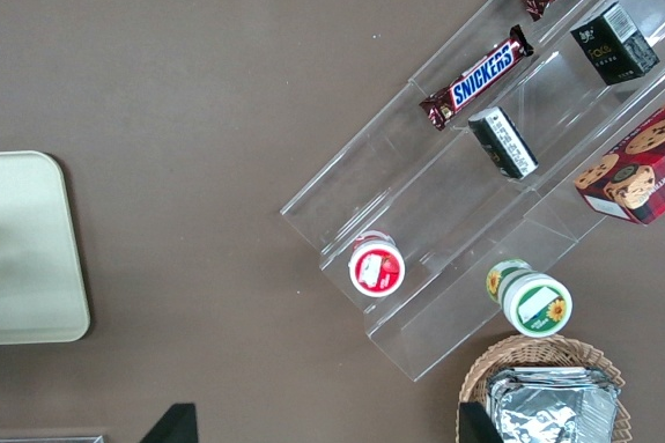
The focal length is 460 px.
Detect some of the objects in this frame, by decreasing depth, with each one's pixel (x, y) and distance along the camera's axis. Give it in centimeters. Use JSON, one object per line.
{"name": "chocolate candy bar", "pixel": [445, 103], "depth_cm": 48.6}
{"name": "white red round container", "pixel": [376, 265], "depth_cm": 40.7}
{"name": "chocolate candy bar", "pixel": [493, 128], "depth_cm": 40.3}
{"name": "white green round container", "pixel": [537, 304], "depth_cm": 36.8}

